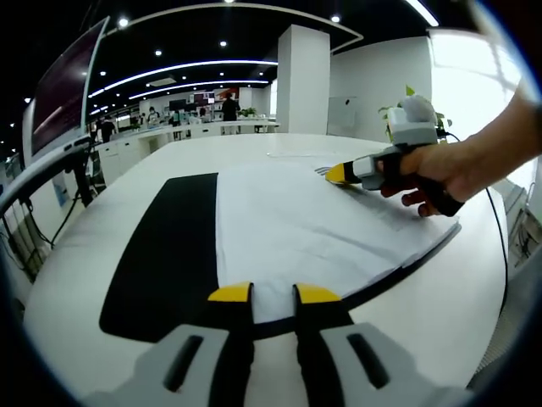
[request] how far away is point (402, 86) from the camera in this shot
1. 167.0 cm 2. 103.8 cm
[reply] 1. 167.0 cm
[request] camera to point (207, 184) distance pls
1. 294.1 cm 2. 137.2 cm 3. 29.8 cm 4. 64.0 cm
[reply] 3. 29.8 cm
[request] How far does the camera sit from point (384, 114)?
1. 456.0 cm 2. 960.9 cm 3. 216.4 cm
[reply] 3. 216.4 cm
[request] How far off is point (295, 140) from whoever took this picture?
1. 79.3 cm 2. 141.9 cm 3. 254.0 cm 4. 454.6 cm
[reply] 1. 79.3 cm
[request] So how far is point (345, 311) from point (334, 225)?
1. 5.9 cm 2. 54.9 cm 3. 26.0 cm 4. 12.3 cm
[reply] 4. 12.3 cm
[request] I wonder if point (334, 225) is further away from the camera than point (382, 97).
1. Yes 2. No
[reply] 2. No
